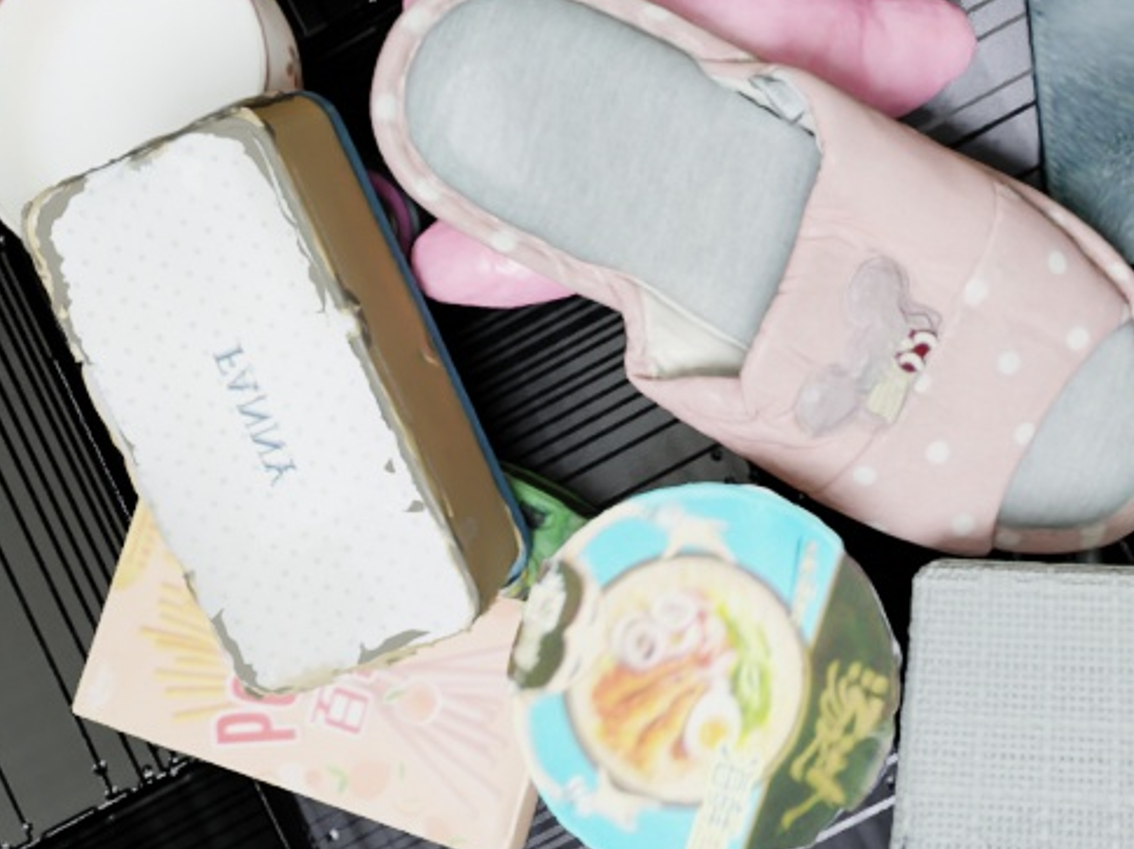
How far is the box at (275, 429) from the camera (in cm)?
64.0
